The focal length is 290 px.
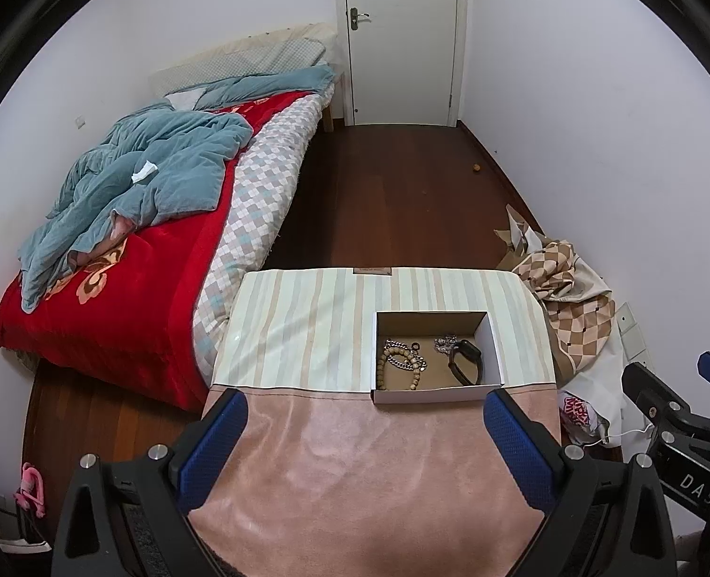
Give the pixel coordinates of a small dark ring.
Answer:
(415, 347)

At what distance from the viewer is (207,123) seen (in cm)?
82.4

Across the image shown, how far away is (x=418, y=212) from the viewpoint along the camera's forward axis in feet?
4.403

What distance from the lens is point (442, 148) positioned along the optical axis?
1773 millimetres

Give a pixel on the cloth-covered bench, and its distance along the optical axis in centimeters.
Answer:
(315, 458), 34.6 centimeters

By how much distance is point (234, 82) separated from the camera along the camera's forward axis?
1514 mm

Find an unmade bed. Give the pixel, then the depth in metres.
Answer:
(126, 278), 0.503 metres

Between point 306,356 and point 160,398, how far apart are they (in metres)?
0.475

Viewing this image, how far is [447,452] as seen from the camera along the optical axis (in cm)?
33.9

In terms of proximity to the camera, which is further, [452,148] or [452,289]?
[452,148]

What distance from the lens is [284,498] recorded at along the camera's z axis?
30.9cm

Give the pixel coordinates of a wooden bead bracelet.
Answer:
[395,366]

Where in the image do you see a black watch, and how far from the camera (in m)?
(466, 363), 0.417 m

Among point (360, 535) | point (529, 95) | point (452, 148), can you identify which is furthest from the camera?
point (452, 148)

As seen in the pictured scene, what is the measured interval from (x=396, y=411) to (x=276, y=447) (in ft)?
0.595

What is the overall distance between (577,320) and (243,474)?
0.926 m

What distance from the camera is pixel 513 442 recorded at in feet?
0.255

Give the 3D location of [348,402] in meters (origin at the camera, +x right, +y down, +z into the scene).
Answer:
(-0.011, 0.164, 0.396)

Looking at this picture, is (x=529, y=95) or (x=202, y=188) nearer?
(x=202, y=188)

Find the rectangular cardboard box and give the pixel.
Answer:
[428, 395]

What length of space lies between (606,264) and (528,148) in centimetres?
74.3

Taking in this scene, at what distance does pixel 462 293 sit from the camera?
499 mm

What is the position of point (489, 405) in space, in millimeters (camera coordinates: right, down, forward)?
(53, 46, 98)
